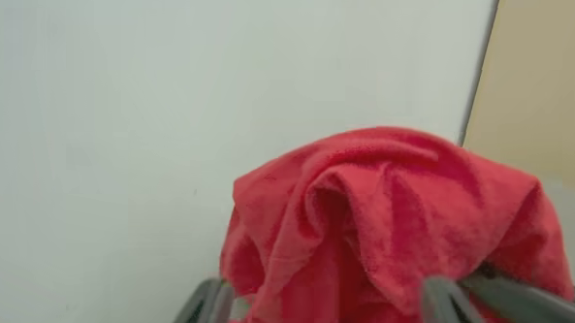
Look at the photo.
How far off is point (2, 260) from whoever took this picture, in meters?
Roughly 0.601 meters
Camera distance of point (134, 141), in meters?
Roughly 0.723 meters
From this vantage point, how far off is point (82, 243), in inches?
Roughly 27.0 inches
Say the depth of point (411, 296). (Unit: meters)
Roughly 0.151 meters
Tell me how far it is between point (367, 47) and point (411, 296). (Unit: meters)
Roughly 1.042 meters
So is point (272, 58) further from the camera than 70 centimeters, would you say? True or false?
True
